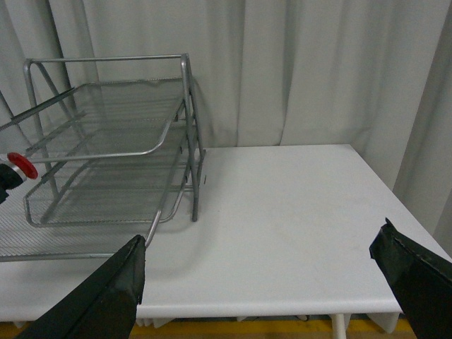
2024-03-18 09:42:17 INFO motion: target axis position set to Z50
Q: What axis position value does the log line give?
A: The log line gives the target axis position as Z50.
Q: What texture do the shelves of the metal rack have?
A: A fine wire mesh
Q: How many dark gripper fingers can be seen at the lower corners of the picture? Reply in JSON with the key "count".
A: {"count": 2}
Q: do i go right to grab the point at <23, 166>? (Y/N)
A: N.
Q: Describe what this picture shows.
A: A silver metal rack with mesh shelves stands on the left of a white table in front of pale curtains, with dark gripper fingers at the lower corners.
